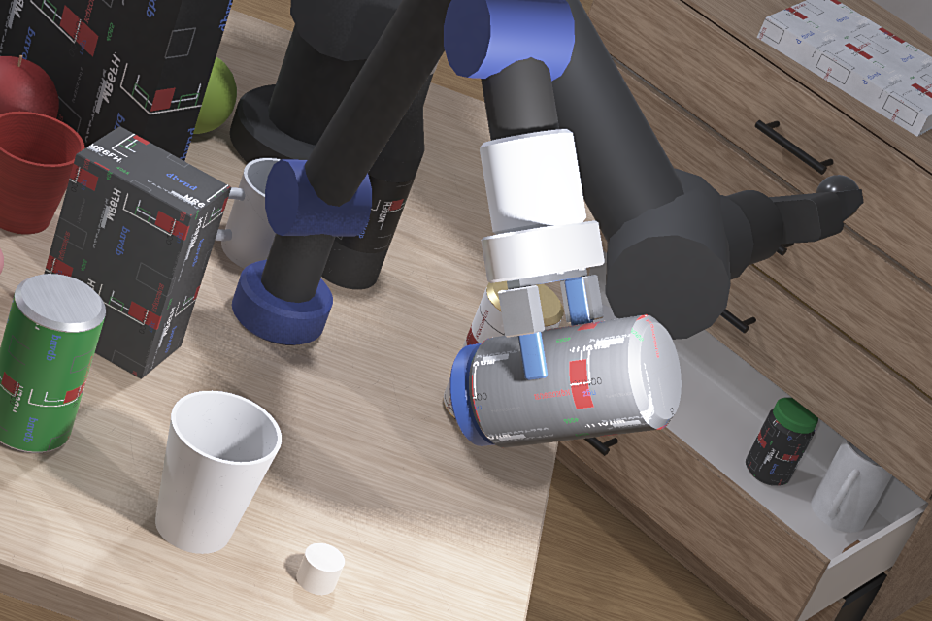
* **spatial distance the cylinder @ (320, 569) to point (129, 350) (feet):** 0.9
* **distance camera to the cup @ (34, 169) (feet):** 5.9
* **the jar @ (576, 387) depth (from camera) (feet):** 4.8
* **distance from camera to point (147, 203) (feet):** 5.5
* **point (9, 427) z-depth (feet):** 5.3
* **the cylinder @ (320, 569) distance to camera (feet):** 5.3
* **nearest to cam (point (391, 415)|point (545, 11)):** point (545, 11)
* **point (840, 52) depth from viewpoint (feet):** 9.0
